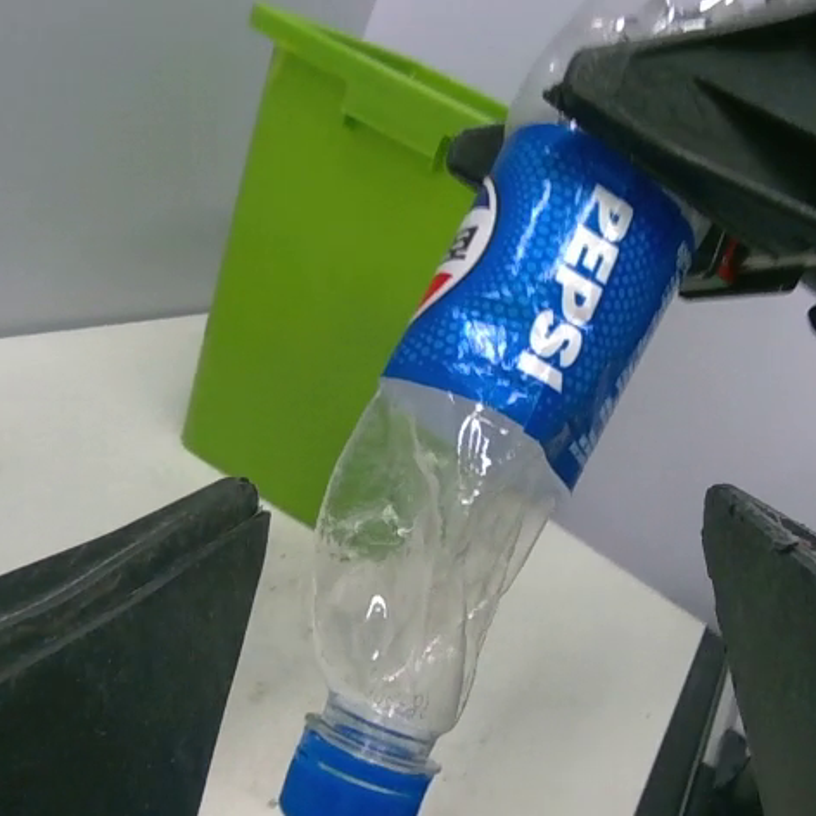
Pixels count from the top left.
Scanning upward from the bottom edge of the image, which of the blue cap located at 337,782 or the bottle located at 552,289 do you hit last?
the bottle
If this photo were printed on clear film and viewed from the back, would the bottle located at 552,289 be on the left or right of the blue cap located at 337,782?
left
